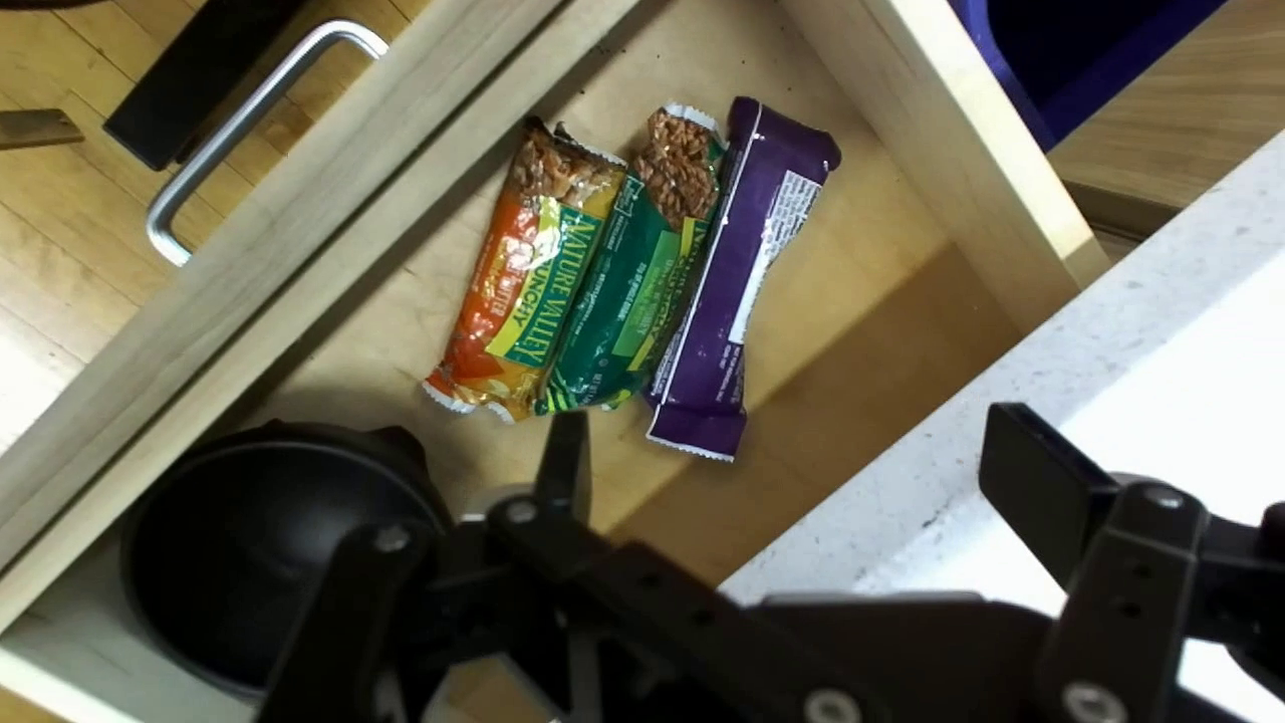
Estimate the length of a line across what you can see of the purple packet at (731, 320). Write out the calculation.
Real size ≈ 14.3 cm
Endpoints: (693, 452), (790, 119)
Size in the image = √((790 - 693)² + (452 - 119)²) = 347 px
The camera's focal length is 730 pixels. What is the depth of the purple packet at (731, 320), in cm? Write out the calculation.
Distance = focal length · real size / size in the image = 730 · 14.3 / 347 = 30.1 cm
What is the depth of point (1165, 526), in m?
0.101
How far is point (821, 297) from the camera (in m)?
0.330
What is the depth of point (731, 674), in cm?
7.3
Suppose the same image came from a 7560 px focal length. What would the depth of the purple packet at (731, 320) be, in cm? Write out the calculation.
Distance = focal length · real size / size in the image = 7560 · 14.3 / 347 = 311.6 cm
